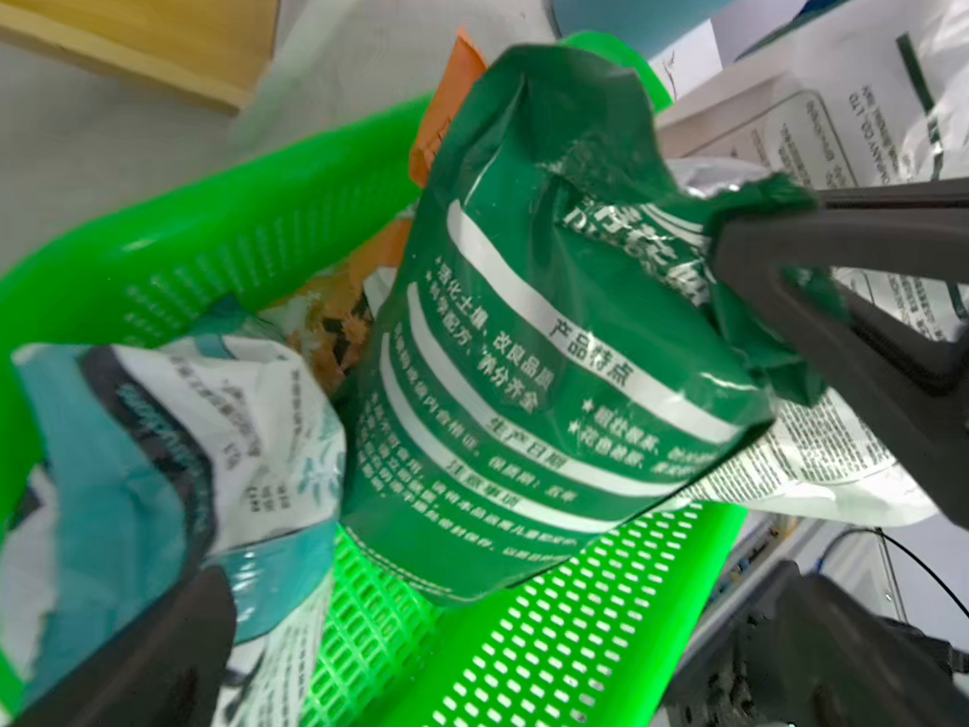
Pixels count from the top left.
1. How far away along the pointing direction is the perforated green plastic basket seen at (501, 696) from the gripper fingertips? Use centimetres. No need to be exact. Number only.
9
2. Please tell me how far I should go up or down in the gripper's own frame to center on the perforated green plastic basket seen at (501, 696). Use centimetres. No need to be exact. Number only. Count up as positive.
-20
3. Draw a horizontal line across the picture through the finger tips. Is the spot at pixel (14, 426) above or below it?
above
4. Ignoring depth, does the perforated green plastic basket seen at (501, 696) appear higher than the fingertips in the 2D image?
no
